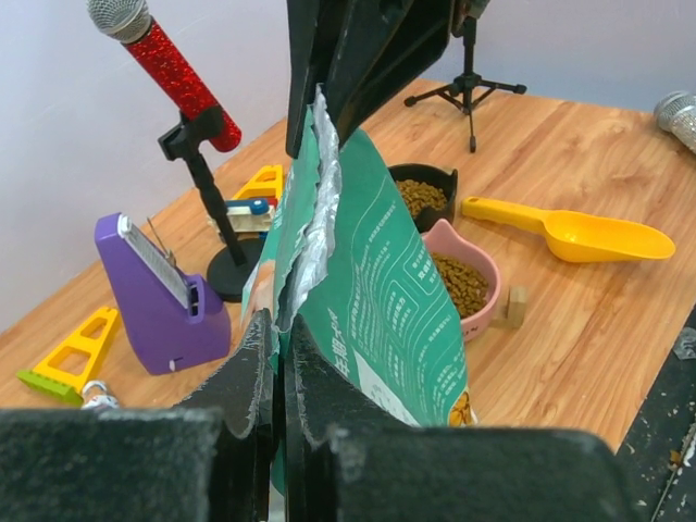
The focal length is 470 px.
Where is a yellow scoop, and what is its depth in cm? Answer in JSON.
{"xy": [588, 238], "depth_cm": 49.6}
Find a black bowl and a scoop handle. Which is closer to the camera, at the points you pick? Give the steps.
Black bowl: pixel (427, 174), depth ≈ 62.9 cm
Scoop handle: pixel (514, 214), depth ≈ 55.5 cm
Depths: 55.5 < 62.9
Answer: scoop handle
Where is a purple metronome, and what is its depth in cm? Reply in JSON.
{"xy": [172, 309], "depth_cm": 51.2}
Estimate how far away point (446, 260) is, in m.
0.533
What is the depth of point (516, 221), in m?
0.558
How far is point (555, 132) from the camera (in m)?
0.695
